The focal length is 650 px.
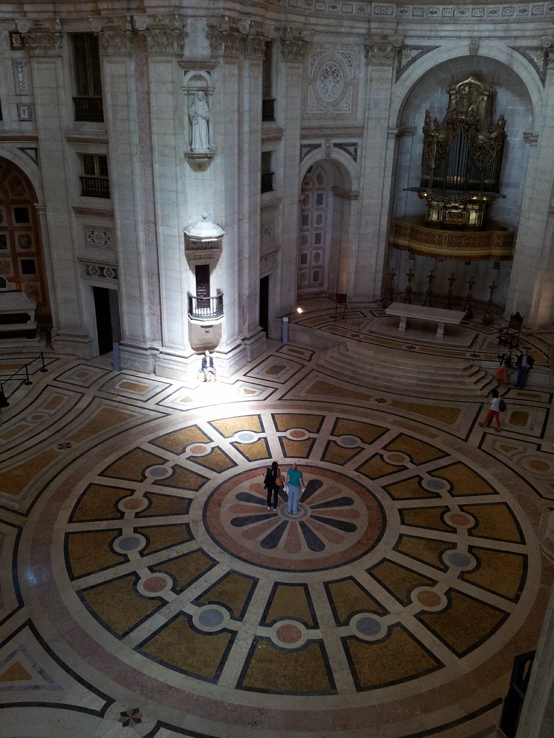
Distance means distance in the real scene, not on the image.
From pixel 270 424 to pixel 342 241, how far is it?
10.1 meters

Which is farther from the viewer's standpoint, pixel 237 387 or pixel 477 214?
pixel 477 214

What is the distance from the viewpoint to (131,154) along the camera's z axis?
18147mm

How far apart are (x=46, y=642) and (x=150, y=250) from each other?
11.6 m

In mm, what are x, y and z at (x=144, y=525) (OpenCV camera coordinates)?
(-2711, 3186, 13242)

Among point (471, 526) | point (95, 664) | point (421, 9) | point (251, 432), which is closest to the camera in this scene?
point (95, 664)

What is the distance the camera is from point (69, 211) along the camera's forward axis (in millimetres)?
19894

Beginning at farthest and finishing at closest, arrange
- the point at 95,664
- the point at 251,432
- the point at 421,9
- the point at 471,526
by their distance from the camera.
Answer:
the point at 421,9 > the point at 251,432 > the point at 471,526 > the point at 95,664

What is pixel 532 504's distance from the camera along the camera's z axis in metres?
14.1

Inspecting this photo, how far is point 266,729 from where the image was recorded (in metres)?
9.09

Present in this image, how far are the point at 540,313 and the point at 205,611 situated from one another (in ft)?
54.1

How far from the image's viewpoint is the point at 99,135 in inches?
732

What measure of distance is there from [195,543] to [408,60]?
1813 centimetres

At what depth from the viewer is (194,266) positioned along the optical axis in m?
18.6

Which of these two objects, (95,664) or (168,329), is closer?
(95,664)

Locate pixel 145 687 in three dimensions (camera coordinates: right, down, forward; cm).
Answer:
(-195, 473, 964)

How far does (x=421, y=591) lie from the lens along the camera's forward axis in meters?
11.6

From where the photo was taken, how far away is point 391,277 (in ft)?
83.9

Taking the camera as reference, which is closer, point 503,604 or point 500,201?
point 503,604

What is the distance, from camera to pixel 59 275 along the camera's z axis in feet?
67.9

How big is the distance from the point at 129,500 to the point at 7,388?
7.21 meters

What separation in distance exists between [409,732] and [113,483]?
26.9ft

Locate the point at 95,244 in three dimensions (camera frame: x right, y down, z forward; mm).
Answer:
(-5594, -3839, 20005)
